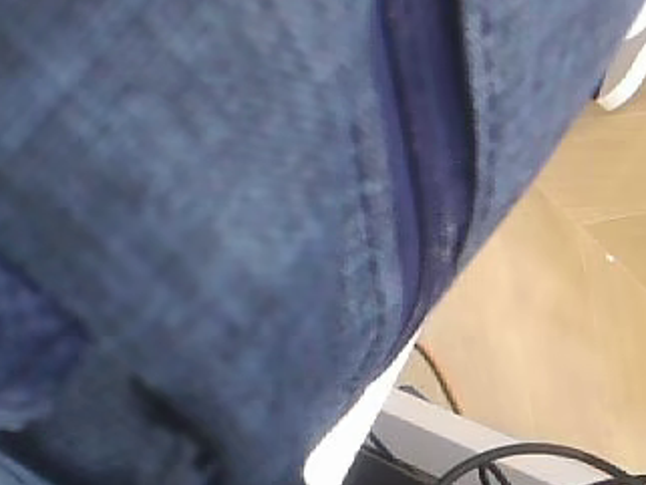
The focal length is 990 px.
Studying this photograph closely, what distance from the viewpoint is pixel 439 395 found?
1.256 meters

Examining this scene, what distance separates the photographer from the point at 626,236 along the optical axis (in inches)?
57.33

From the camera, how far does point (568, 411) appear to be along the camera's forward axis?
136.3 cm

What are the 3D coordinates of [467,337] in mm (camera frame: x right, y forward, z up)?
(184, 1296, -122)

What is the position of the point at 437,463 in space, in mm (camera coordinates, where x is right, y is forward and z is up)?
(93, 826, -182)

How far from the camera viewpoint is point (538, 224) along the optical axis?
4.519 feet

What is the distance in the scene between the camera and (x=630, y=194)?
1.466 m

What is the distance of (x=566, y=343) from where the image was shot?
1.379 meters

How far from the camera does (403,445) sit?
0.854 meters

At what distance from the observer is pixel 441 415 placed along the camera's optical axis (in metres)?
0.919

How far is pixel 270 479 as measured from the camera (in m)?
0.089
